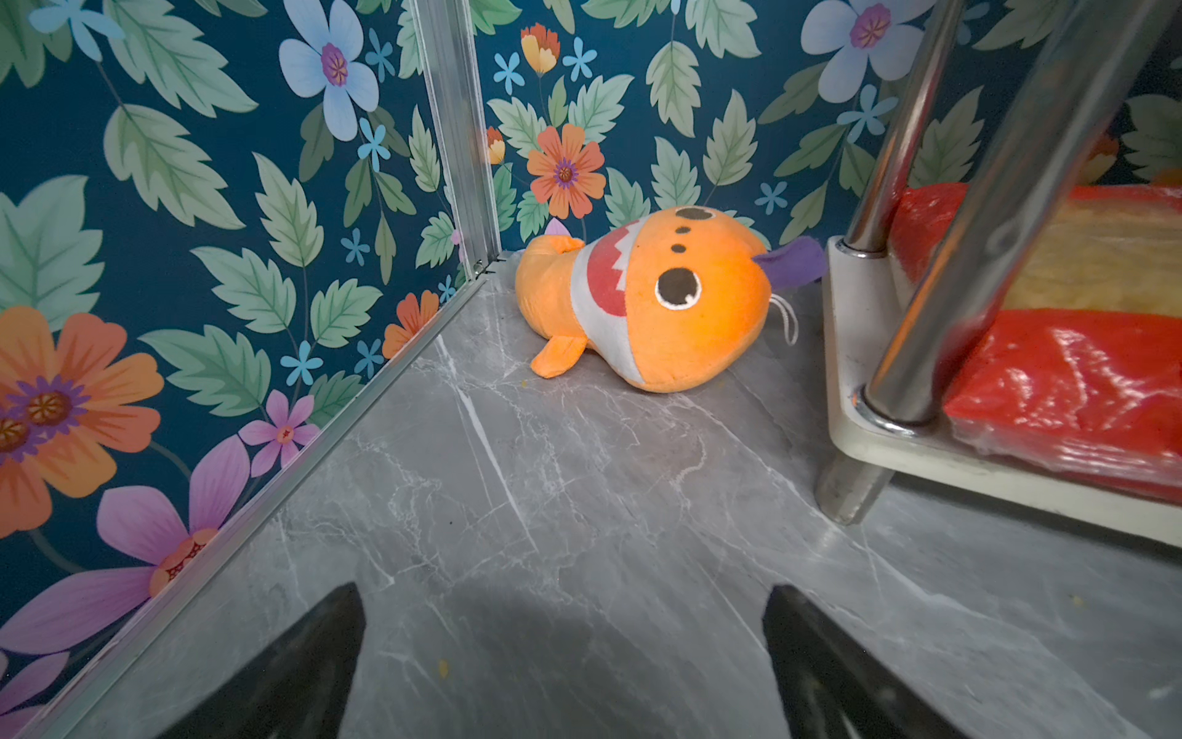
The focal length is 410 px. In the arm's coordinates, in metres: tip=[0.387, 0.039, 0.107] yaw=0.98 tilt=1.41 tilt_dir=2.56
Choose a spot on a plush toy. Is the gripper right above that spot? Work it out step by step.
Plush toy: pixel (659, 296)
Going straight down, the gripper lands: below the picture
Error right in the picture ≈ 0.053 m
Error up in the picture ≈ 0.162 m
Picture right, in the arm's axes = (cos(yaw), sin(yaw)) = (cos(0.98), sin(0.98)) = (0.557, 0.830)
Picture up, in the arm's axes = (-sin(yaw), cos(yaw)) = (-0.830, 0.557)
Move = error right × picture right + error up × picture up = 0.053 × (0.557, 0.830) + 0.162 × (-0.830, 0.557) = (-0.105, 0.134) m
Goal = tip + move = (0.387, 0.039) + (-0.105, 0.134) = (0.282, 0.173) m
Distance to move = √((-0.105)² + 0.134²) = 0.170 m
Lined up (within 0.02 m)? 0.170 ≥ 0.02, so no
